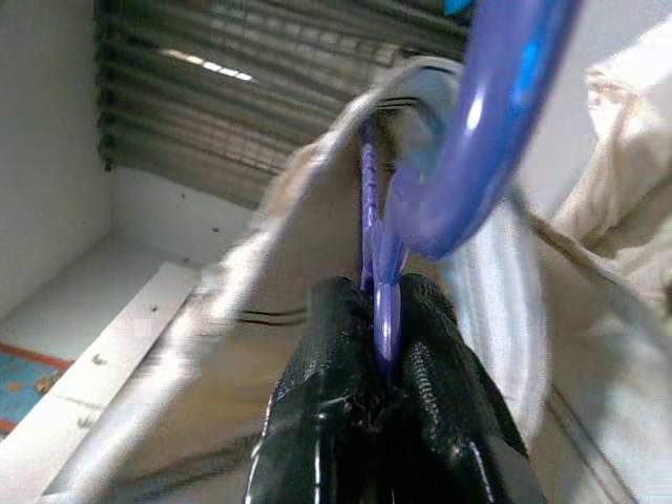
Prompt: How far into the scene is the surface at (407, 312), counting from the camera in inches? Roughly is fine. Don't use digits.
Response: three inches

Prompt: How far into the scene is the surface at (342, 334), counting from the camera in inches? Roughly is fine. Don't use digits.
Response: three inches

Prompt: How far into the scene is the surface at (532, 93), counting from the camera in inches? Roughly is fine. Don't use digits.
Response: two inches

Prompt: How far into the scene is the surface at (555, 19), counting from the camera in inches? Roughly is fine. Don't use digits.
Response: two inches

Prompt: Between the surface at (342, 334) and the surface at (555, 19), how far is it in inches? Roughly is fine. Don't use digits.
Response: two inches

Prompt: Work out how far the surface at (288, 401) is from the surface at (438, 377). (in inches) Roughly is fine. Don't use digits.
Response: one inch

